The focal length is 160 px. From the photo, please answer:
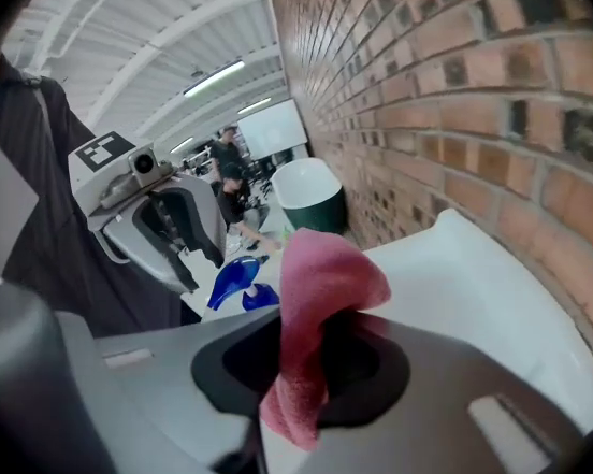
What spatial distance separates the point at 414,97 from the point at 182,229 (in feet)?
1.39

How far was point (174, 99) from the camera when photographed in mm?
2541

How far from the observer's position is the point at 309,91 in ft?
3.49

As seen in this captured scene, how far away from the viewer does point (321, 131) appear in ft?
4.28

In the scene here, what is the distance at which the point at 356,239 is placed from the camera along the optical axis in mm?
1445

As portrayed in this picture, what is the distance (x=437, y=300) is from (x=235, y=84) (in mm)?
5269

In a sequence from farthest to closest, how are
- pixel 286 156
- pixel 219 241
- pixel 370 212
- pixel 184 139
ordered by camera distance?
pixel 184 139
pixel 286 156
pixel 370 212
pixel 219 241

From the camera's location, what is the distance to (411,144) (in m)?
0.28

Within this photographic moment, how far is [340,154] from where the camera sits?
98.3cm

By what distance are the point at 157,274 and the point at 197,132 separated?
232.25 inches

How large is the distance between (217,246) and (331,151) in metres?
1.37

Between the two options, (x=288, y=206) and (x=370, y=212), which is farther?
(x=288, y=206)

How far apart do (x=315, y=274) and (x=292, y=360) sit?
54 mm

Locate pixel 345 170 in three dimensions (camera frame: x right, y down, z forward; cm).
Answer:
(32.0, -43.6, 99.1)

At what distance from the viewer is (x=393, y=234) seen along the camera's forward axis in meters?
0.56

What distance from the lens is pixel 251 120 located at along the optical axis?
274.5 cm

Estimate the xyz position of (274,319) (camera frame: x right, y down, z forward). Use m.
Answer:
(-0.012, 0.045, 0.085)

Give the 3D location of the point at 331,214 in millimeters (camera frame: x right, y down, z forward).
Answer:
(285, -183, 1299)

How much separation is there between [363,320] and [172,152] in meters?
6.38

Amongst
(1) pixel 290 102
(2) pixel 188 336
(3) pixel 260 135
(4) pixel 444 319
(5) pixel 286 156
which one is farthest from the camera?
(5) pixel 286 156

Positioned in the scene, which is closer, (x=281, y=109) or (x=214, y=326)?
(x=214, y=326)

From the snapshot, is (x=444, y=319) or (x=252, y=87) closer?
(x=444, y=319)

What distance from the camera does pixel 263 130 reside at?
2.84m
